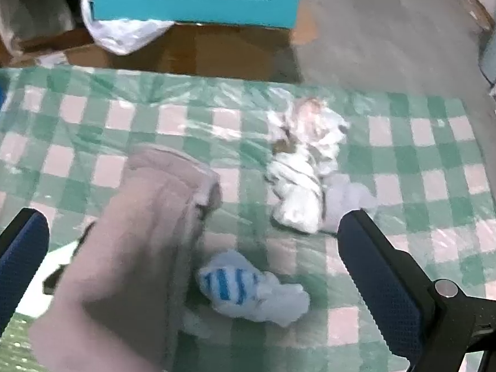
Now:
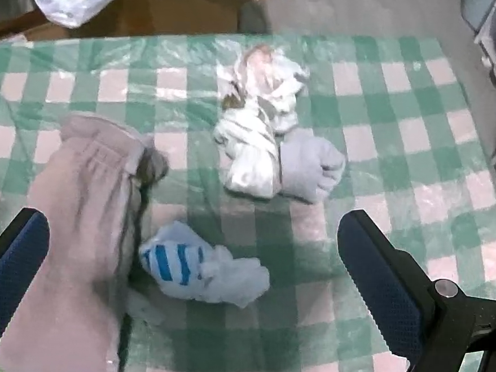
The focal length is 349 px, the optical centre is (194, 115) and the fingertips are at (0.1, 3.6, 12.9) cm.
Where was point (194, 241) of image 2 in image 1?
[248, 267]
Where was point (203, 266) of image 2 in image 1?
[257, 289]
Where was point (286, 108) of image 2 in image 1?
[330, 155]
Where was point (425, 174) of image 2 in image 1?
[442, 219]
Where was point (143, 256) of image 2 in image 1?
[203, 278]
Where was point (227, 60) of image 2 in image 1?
[278, 107]
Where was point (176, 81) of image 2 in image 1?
[231, 121]
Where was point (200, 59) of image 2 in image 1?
[254, 103]
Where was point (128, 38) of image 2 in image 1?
[189, 77]
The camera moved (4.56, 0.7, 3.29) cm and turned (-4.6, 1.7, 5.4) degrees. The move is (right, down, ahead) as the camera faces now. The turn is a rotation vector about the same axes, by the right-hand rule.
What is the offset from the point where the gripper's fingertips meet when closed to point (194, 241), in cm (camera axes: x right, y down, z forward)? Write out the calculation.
Same point in image 1: (248, 267)
Lens distortion: too large to triangulate
Depth ≈ 23.6 cm
Right of the camera ≈ 0.0 cm
Down from the camera ≈ 8.9 cm
From the fingertips = (right, down, depth) − fingertips = (0.0, 8.9, 23.6) − (0.1, 3.6, 12.9) = (-0.1, 5.3, 10.7) cm
Is that point where the fingertips would close? no
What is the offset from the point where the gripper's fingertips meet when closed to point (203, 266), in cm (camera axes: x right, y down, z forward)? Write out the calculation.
Same point in image 1: (257, 289)
Lens distortion: too large to triangulate
Depth ≈ 21.7 cm
Right of the camera ≈ 0.6 cm
Down from the camera ≈ 10.0 cm
From the fingertips = (right, down, depth) − fingertips = (0.6, 10.0, 21.7) − (0.1, 3.6, 12.9) = (0.5, 6.4, 8.8) cm
Is that point where the fingertips would close? no
